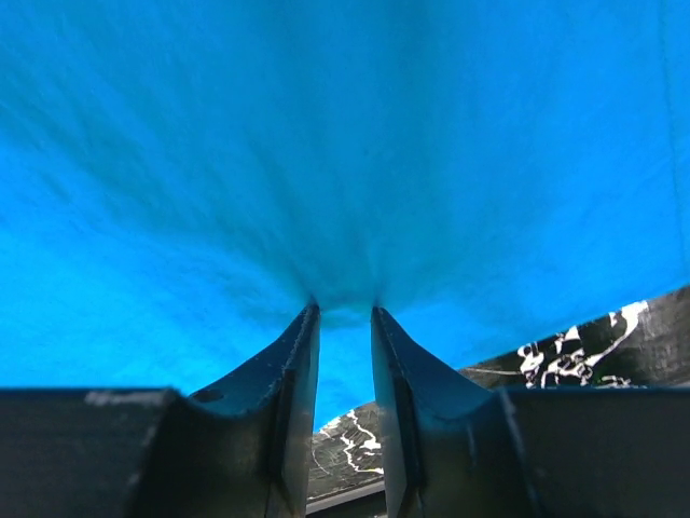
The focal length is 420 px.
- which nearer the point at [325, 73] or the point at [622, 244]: the point at [325, 73]
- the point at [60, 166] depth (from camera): 114 millimeters
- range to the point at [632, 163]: 119 millimeters
